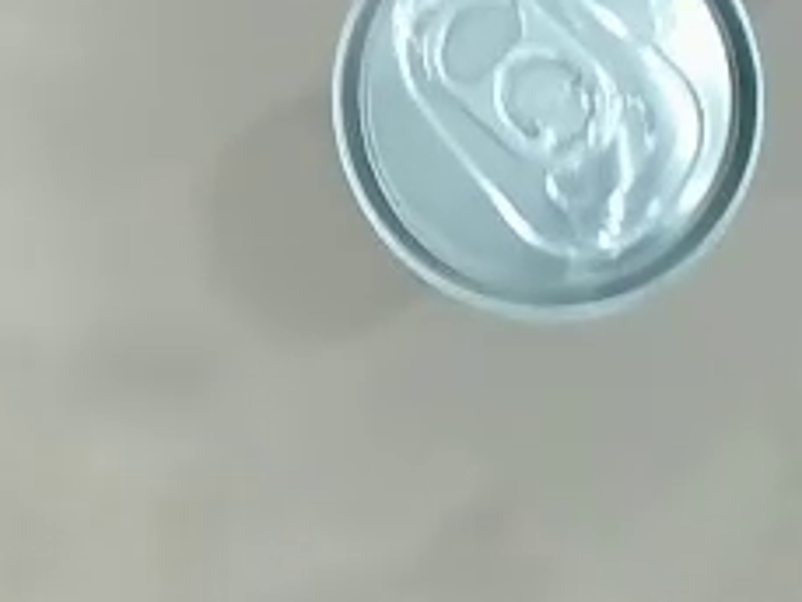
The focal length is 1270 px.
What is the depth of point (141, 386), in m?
0.294
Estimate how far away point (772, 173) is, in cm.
27.6
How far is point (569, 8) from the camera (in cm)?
15.0
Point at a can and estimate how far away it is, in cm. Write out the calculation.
Pixel: (551, 85)
Endpoints: (334, 99), (761, 99)
Size in pixels = 761 - 334 = 427 px
Real size ≈ 5.2 cm
Depth = focal length · real size / size in pixels = 1270 · 5.2 / 427 = 15.5 cm
